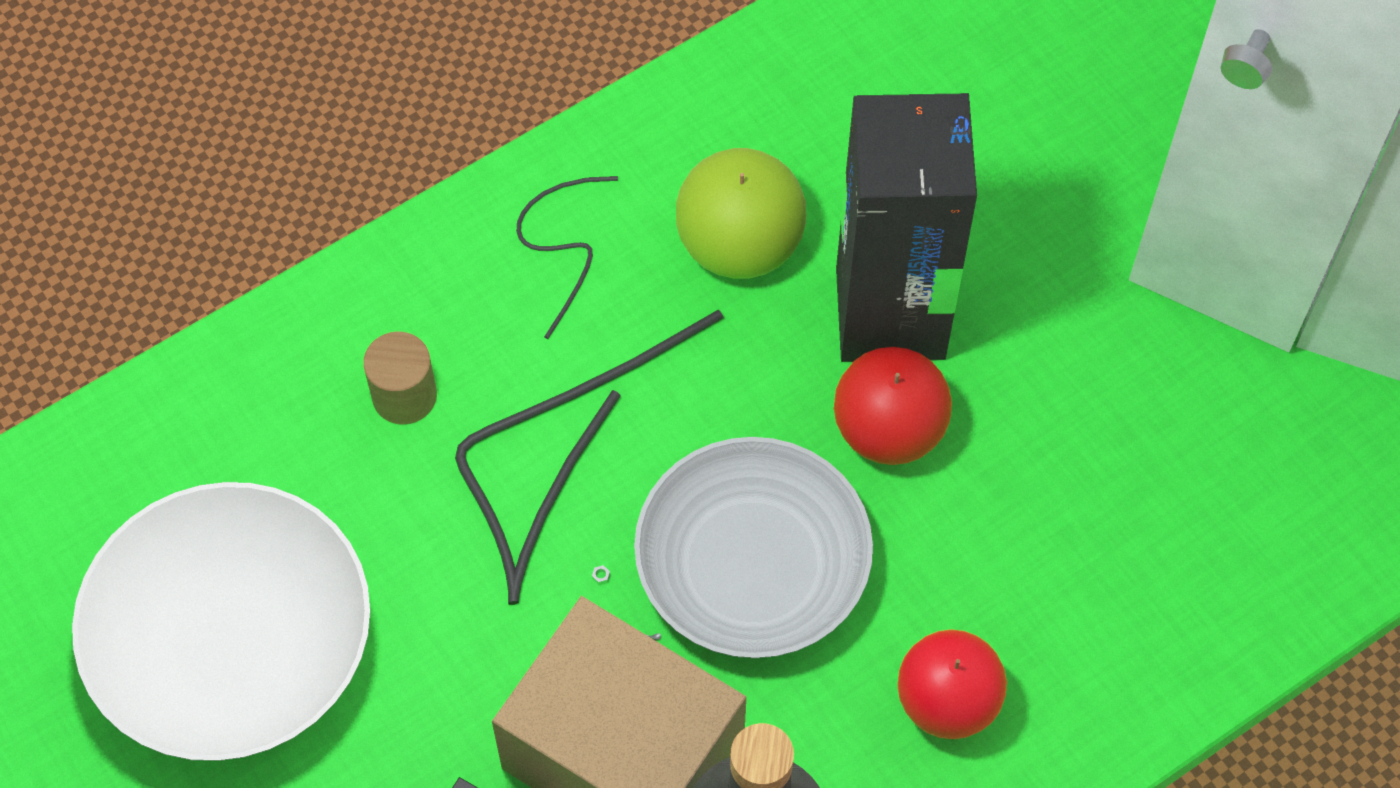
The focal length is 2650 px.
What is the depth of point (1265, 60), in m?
1.406
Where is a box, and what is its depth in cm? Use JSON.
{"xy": [904, 222], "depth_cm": 152.0}
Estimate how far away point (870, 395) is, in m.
1.602
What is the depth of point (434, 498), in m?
1.641
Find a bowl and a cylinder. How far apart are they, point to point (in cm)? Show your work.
Bowl: at (753, 547), depth ≈ 162.3 cm
Cylinder: at (400, 377), depth ≈ 162.2 cm
Gap in the image plane ≈ 24.0 cm
Depth gap = 162.3 - 162.2 = 0.1 cm
Straight-line distance = √(gap in the image plane² + depth gap²) = √(24.0² + 0.1²) = 24.0 cm
